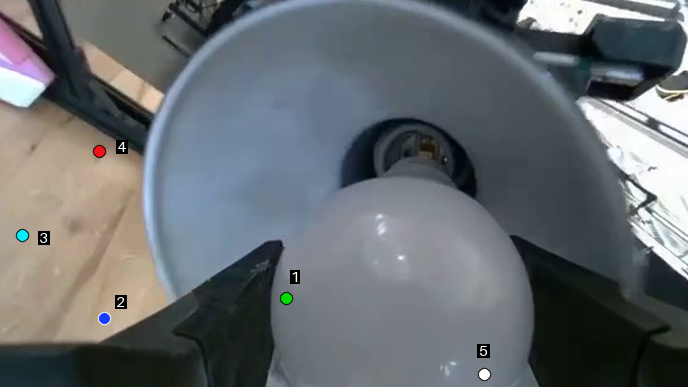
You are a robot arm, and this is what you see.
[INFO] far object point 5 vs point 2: point 2
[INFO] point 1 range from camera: 8.6 centimetres
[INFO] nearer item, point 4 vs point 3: point 3
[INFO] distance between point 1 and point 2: 29.2 centimetres
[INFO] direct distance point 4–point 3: 14.8 centimetres
